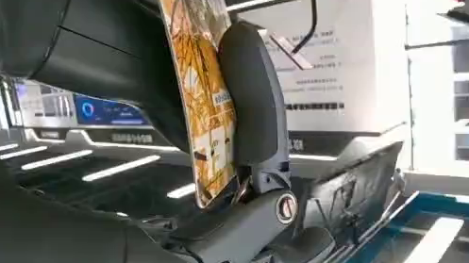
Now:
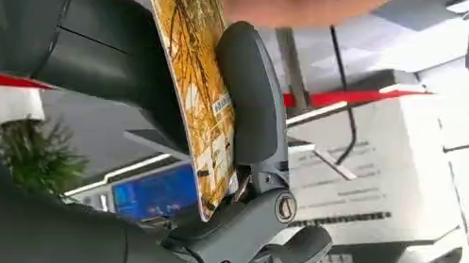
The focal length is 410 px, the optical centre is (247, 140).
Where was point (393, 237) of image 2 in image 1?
[343, 127]
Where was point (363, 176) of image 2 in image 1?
[322, 67]
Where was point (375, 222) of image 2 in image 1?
[328, 112]
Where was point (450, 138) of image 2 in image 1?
[414, 35]
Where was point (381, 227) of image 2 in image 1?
[334, 117]
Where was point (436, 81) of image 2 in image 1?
out of view
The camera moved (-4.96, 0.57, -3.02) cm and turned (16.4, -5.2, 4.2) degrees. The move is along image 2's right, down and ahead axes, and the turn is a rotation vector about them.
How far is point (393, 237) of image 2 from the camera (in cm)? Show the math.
In image 1: (343, 127)
Lens distortion: small
Corrected for the turn = (343, 127) rotated by (-16.4, 5.2, -4.2) degrees = (390, 239)
Disparity in x = 390 - 393 = -3 px, too small to triangulate
Depth by eye ≈ 484.5 cm
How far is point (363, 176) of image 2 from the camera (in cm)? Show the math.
In image 1: (322, 67)
Lens distortion: small
Corrected for the turn = (322, 67) rotated by (-16.4, 5.2, -4.2) degrees = (359, 178)
Disparity in x = 359 - 363 = -4 px, too small to triangulate
Depth by eye ≈ 508.4 cm
